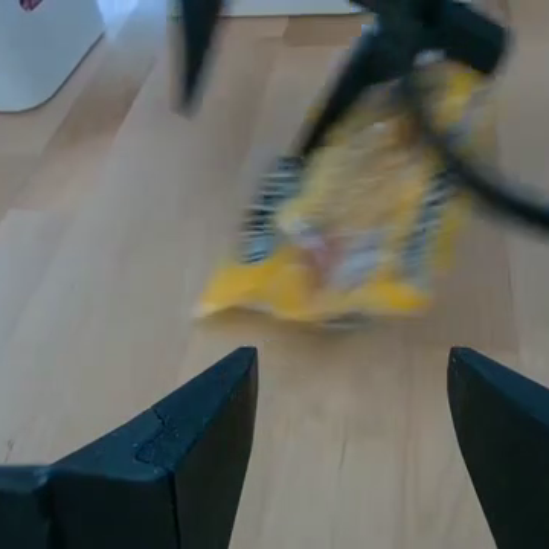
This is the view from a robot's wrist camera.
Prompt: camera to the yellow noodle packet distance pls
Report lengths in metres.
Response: 0.216

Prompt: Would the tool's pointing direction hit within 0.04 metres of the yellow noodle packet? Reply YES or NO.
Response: YES

